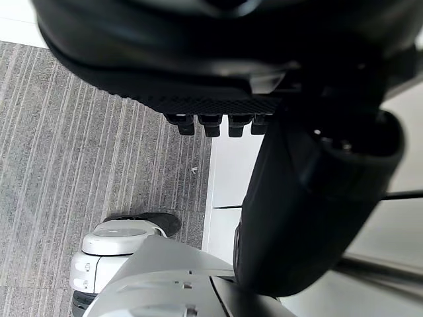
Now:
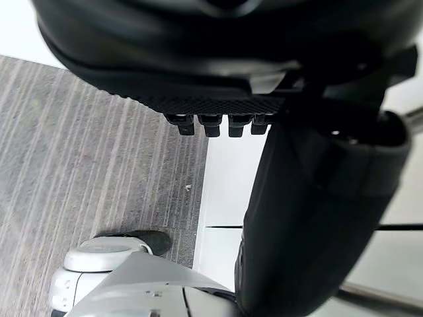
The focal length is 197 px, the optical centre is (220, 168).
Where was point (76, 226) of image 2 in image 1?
[87, 210]
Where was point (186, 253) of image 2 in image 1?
[194, 234]
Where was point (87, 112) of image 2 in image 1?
[88, 96]
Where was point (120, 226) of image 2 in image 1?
[129, 208]
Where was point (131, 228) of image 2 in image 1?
[140, 211]
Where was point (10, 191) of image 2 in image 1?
[21, 177]
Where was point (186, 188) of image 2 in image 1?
[193, 171]
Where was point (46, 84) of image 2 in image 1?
[45, 68]
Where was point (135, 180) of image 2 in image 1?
[141, 164]
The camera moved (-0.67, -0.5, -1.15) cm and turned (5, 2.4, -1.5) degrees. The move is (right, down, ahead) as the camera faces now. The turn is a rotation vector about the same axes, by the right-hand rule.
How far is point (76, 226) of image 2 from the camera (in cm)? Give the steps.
Same point in image 1: (87, 210)
Lens distortion: small
Without the rotation = (87, 210) rotated by (-5, -2.4, 1.5) degrees = (70, 226)
Disparity in x = 70 - 76 = -6 px, too small to triangulate
Depth ≈ 51.9 cm
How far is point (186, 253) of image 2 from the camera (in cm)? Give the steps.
Same point in image 1: (194, 234)
Lens distortion: small
Without the rotation = (194, 234) rotated by (-5, -2.4, 1.5) degrees = (182, 253)
Disparity in x = 182 - 186 = -4 px, too small to triangulate
Depth ≈ 57.2 cm
